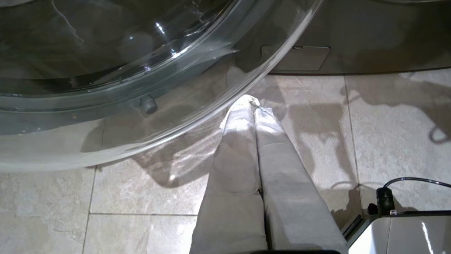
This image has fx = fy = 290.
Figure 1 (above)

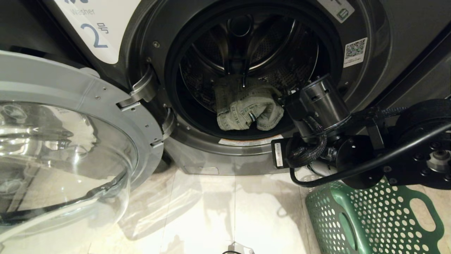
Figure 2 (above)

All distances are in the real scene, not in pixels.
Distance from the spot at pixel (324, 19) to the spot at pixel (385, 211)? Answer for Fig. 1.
384 millimeters

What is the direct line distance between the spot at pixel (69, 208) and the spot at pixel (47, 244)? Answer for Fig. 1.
98 millimeters

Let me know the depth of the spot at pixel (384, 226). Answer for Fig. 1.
443 millimeters

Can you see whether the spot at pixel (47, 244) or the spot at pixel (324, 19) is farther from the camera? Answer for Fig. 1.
The spot at pixel (47, 244)

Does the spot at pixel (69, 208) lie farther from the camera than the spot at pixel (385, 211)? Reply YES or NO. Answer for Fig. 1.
YES

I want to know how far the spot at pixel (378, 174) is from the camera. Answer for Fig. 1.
719 millimeters

